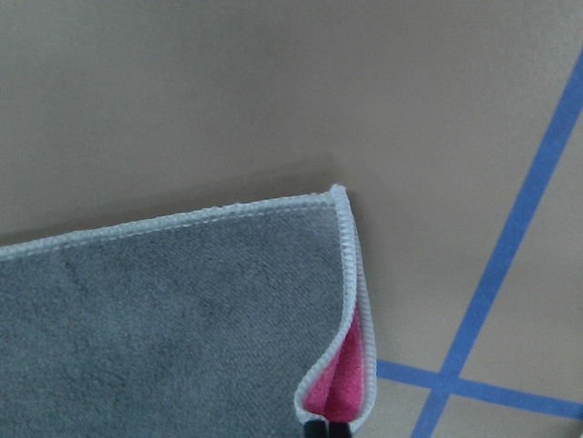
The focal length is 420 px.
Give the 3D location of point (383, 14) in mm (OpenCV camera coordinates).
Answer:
(35, -77, 160)

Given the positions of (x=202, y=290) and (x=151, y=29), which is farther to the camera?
(x=202, y=290)

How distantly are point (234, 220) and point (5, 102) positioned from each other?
4.12 inches

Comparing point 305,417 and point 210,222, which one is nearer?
point 305,417

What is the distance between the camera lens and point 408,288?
0.641 ft

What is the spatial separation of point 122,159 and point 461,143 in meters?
0.14

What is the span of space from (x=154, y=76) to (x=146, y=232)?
0.07 metres

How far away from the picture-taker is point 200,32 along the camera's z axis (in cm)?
16.2

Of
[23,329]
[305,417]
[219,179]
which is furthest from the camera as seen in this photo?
[23,329]

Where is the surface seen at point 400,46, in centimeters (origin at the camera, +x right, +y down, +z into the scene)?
(4.3, -6.7, 16.4)

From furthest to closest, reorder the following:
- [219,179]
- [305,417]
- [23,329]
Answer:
[23,329]
[219,179]
[305,417]

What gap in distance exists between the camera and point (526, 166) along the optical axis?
177mm

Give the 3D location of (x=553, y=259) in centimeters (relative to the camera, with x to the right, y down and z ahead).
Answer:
(11.9, 1.9, 19.1)

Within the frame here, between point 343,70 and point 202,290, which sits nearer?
point 343,70

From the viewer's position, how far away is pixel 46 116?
172 millimetres

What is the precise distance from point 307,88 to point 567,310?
0.16 m

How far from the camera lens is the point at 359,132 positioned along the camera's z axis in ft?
0.57

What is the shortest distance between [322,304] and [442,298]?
0.06 m

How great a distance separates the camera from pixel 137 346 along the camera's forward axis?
0.20 meters

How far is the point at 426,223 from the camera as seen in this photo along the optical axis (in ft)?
0.61

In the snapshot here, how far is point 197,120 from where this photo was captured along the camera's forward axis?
17.2 cm

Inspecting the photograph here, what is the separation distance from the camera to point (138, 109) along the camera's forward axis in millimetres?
171

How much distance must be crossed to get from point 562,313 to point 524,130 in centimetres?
9.1
